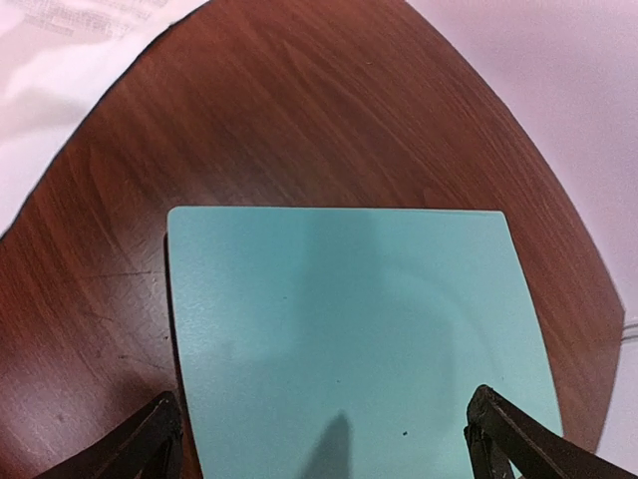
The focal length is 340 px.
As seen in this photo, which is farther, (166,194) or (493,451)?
(166,194)

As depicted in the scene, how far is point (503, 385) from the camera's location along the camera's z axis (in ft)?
0.760

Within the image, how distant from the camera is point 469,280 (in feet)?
0.818

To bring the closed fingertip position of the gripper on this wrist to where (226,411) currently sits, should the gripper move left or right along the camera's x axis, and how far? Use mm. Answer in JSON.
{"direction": "left", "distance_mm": 44}

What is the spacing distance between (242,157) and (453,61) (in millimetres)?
338

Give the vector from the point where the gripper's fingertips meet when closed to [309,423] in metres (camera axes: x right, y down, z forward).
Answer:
(-0.007, 0.040, 0.060)

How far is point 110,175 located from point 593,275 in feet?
1.887

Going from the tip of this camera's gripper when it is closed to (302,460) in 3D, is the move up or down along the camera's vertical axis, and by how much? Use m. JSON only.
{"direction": "down", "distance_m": 0.057}

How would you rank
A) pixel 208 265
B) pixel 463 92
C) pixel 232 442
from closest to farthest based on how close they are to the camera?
pixel 232 442
pixel 208 265
pixel 463 92

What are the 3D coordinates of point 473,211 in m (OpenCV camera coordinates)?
(0.141, -0.025, 0.293)

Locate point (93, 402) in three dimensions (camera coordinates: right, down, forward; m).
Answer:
(-0.116, 0.084, 0.133)

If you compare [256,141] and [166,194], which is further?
[256,141]

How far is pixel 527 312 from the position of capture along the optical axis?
0.279 metres

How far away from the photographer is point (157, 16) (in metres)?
0.220

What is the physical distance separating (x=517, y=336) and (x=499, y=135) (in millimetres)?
247

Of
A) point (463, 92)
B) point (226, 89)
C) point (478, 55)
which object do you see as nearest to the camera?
point (226, 89)

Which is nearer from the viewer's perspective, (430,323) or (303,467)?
(303,467)

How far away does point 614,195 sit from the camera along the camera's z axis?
0.370 m

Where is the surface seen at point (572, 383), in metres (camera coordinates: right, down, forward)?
(0.292, 0.168, 0.294)

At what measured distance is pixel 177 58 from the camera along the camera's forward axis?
0.713 feet

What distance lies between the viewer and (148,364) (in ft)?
0.498

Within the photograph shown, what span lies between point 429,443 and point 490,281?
148mm

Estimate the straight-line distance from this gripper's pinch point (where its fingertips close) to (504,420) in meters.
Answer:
0.052

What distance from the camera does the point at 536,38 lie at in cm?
33.0

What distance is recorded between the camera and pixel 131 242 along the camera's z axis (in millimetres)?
168

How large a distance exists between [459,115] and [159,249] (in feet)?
1.078

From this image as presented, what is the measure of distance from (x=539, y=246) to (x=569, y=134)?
19.3 cm
